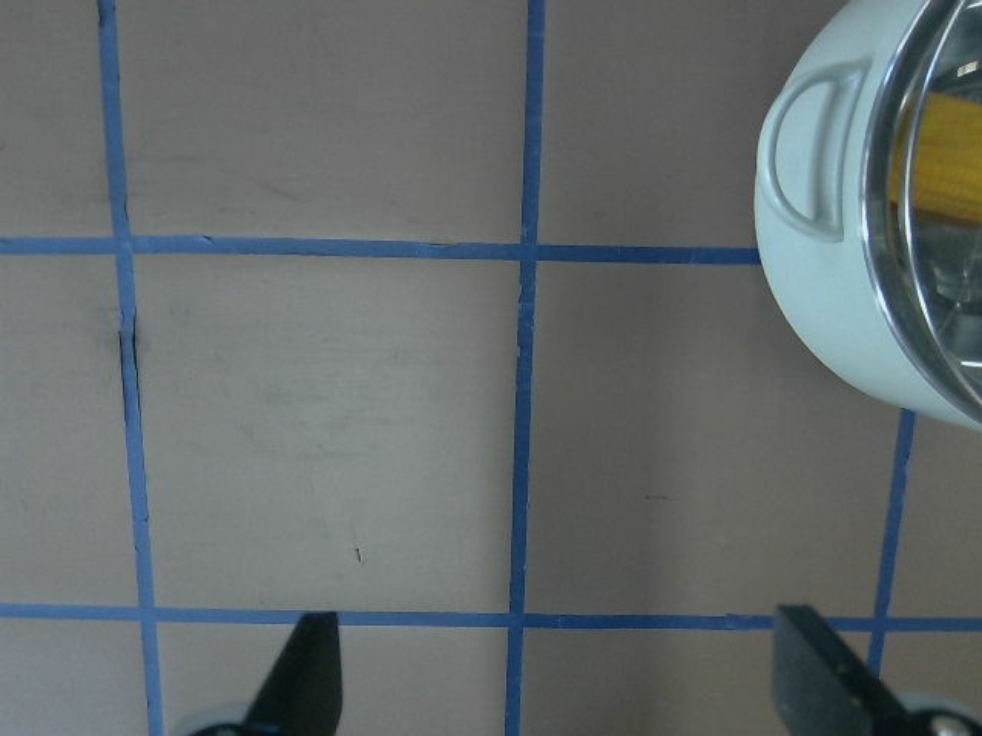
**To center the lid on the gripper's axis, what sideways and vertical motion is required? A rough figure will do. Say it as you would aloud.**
Right by six inches, up by six inches

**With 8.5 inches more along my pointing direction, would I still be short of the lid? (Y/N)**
N

